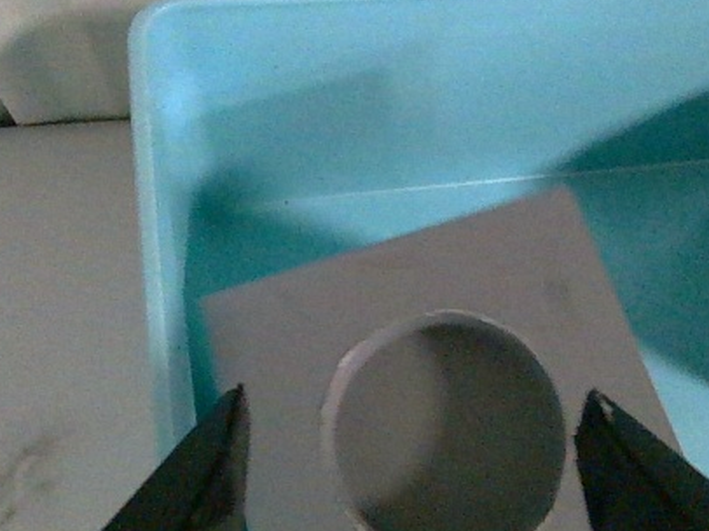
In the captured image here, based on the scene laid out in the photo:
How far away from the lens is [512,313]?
0.165 m

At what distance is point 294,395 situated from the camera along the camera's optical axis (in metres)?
0.153

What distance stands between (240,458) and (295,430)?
57mm

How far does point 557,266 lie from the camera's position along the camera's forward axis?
0.566 feet

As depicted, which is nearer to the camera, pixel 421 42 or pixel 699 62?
pixel 421 42

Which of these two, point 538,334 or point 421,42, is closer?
point 538,334

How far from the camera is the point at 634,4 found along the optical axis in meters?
0.200

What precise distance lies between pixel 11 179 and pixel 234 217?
0.087 meters

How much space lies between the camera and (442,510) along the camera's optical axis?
0.148m

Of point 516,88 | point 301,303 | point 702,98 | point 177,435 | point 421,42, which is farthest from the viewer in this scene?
point 702,98

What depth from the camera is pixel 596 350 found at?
0.543 feet

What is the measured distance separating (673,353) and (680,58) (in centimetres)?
10.8

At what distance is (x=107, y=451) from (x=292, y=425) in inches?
4.17

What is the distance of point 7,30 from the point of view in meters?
0.200

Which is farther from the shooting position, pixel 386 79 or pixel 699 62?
pixel 699 62

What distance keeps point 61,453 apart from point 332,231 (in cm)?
12.0

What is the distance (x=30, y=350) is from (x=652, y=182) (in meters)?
0.248

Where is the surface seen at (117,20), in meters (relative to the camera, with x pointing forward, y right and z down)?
(0.203, -0.070, -0.073)

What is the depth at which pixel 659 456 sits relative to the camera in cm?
8.5

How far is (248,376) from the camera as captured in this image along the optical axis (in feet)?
0.505

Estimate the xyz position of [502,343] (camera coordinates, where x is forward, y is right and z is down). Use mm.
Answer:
(162, 34, 18)

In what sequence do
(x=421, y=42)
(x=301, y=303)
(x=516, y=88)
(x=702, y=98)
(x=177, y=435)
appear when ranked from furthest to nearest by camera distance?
1. (x=702, y=98)
2. (x=516, y=88)
3. (x=421, y=42)
4. (x=301, y=303)
5. (x=177, y=435)

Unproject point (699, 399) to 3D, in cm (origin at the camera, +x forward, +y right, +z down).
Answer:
(25.9, 12.7, 4.9)
